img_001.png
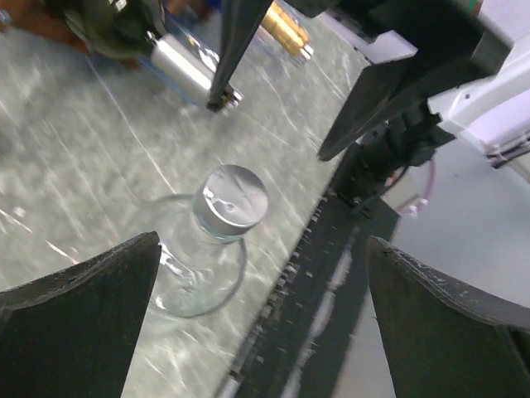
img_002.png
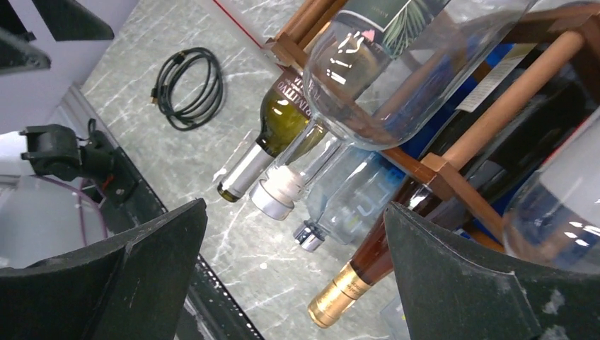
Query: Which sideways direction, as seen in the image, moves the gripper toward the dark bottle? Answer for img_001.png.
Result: left
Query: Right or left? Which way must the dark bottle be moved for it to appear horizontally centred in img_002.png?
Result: left
